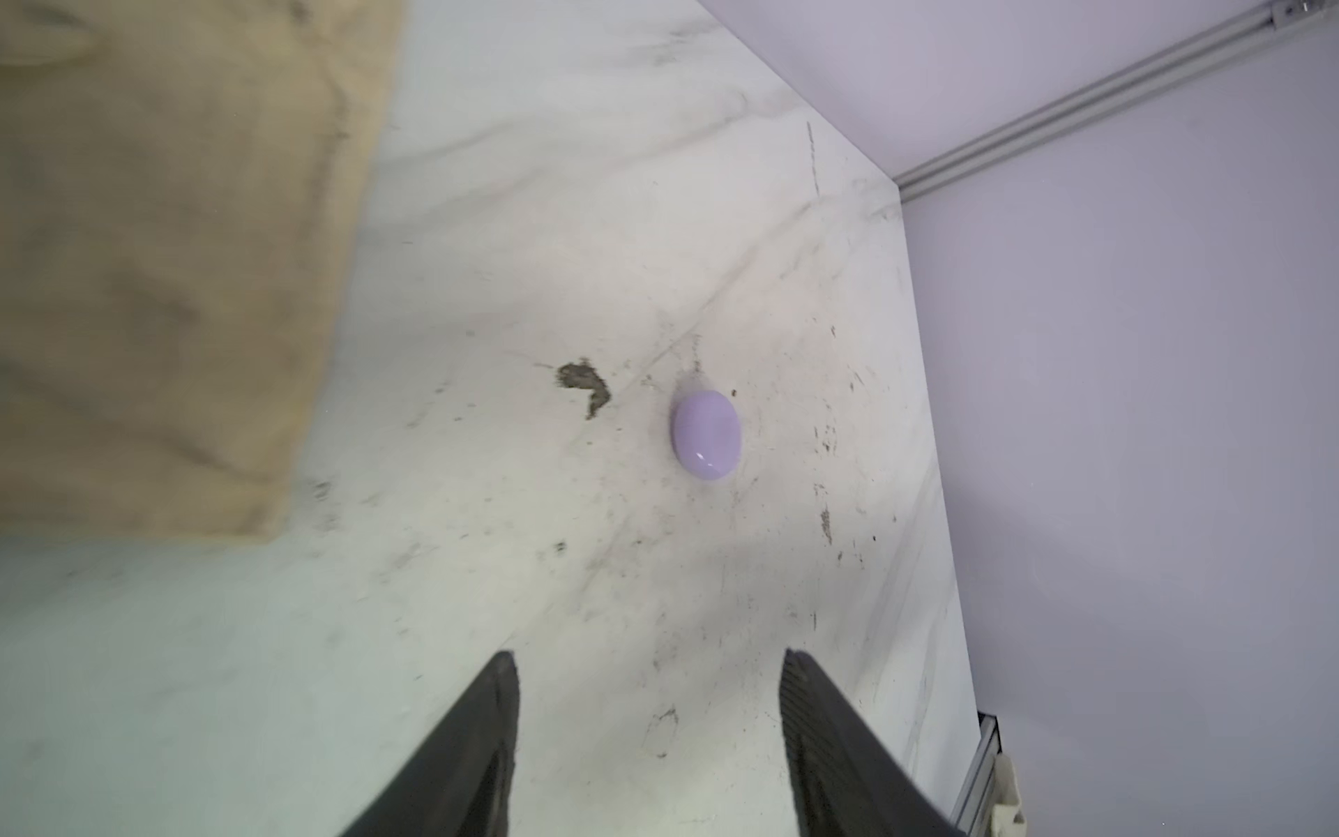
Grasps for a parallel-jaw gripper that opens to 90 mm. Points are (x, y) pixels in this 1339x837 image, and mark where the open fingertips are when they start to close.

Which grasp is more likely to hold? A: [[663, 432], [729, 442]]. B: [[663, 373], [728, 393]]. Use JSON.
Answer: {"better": "A", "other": "slips"}

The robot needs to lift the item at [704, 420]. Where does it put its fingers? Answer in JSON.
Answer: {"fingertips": [[690, 377], [706, 498]]}

